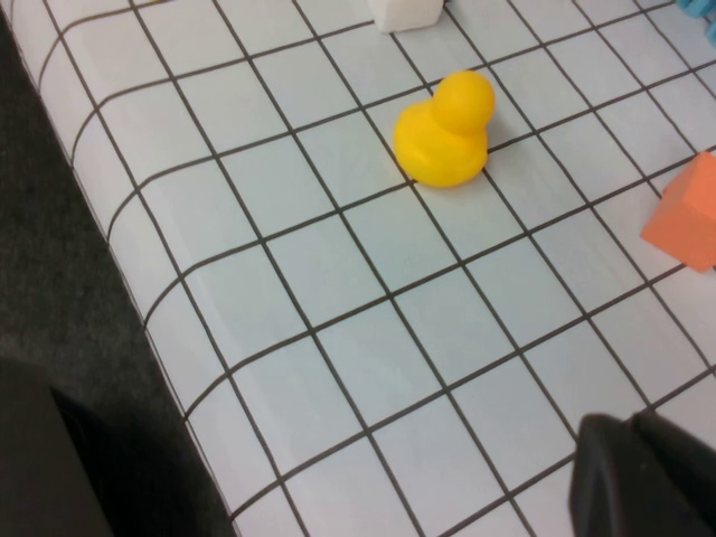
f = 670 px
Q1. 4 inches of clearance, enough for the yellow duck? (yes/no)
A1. Yes

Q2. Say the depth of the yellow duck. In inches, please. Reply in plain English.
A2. The yellow duck sits about 15.0 inches away.

